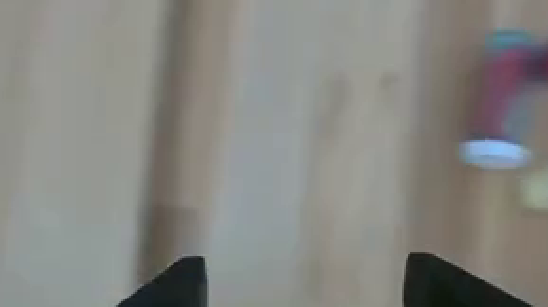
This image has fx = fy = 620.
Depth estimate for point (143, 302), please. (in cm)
That's 8.4 centimeters.
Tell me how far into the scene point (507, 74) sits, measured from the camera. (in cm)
The camera is 29.5 centimeters from point (507, 74).
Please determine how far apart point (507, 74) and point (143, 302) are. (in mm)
Just about 253 millimeters.
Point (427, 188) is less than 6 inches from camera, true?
no
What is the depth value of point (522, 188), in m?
0.303 meters or so.
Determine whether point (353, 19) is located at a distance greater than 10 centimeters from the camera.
yes
